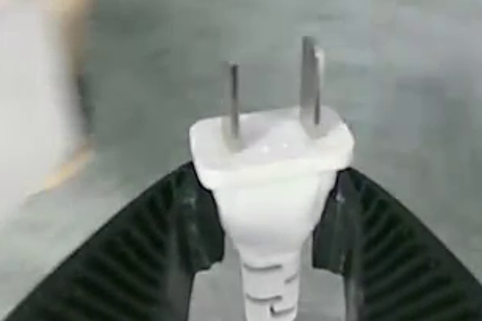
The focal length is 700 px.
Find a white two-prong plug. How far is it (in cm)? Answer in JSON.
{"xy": [269, 163], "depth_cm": 11.7}
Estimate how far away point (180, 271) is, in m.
0.105
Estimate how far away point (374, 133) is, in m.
0.178
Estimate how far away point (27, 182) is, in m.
0.146
